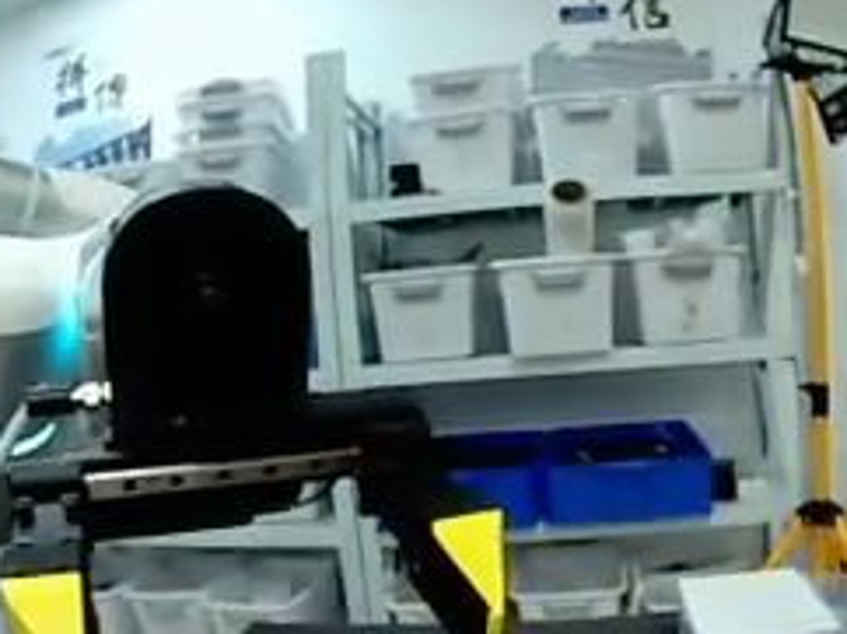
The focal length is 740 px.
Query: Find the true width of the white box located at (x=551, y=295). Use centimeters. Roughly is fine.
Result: The white box located at (x=551, y=295): about 25 cm.
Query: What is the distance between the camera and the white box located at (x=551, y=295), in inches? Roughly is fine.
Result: I'd estimate 67 in.
